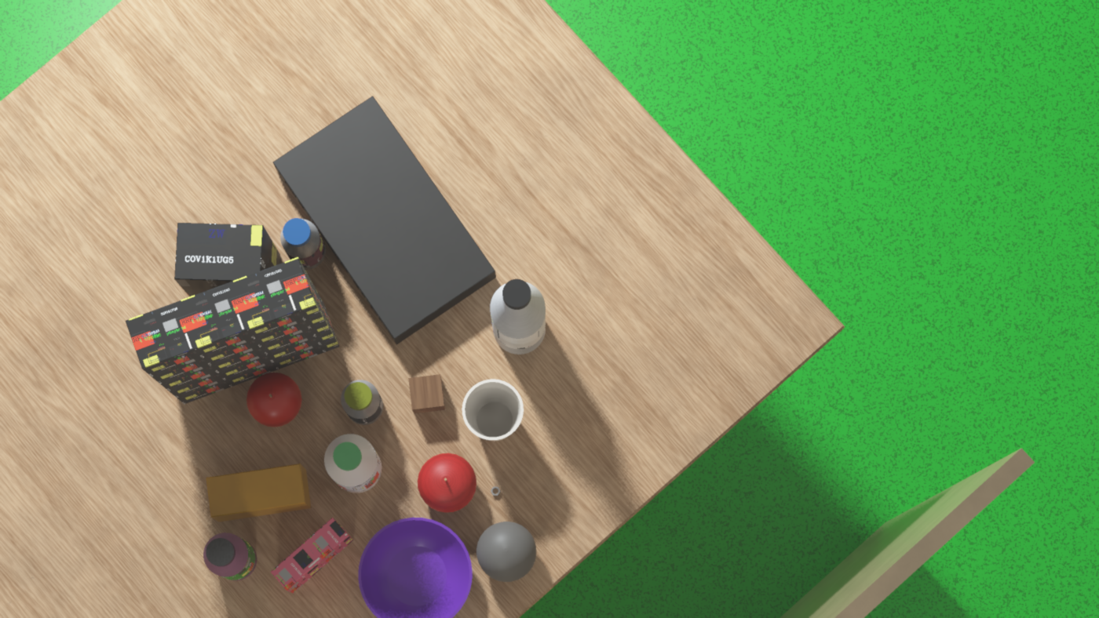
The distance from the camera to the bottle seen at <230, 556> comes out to 8 ft.
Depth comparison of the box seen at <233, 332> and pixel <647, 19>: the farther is pixel <647, 19>.
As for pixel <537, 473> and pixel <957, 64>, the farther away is pixel <957, 64>.
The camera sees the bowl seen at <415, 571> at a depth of 9 ft.
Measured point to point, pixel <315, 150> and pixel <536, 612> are 3 ft apart.
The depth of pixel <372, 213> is 9 ft.
